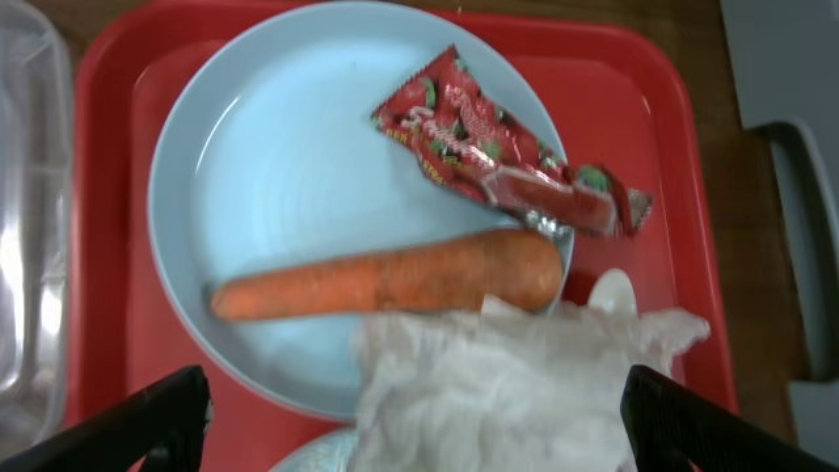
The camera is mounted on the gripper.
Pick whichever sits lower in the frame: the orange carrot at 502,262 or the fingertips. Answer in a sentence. In the frame, the fingertips appear lower than the orange carrot at 502,262.
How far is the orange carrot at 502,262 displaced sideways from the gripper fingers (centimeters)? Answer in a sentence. To be in line with the orange carrot at 502,262, the fingertips should slide 3.4 cm right.
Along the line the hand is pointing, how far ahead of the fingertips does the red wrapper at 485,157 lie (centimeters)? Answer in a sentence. The axial distance from the jaws to the red wrapper at 485,157 is 12.6 cm.
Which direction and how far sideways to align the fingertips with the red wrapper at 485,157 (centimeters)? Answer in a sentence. To line the gripper up with the red wrapper at 485,157, it needs to move 3.1 cm right.
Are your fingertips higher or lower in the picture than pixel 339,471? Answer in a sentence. The fingertips are higher in the picture.
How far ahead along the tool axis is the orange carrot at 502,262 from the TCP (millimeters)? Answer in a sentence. Along where the gripper points, the separation between its tips and the orange carrot at 502,262 is 79 mm.
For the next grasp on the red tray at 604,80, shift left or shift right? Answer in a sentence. To reach the red tray at 604,80, the hand has to go right.
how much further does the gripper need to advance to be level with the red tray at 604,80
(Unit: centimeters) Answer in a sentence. Moving straight along its axis, the tool tip reaches the level of the red tray at 604,80 after 18.7 cm.
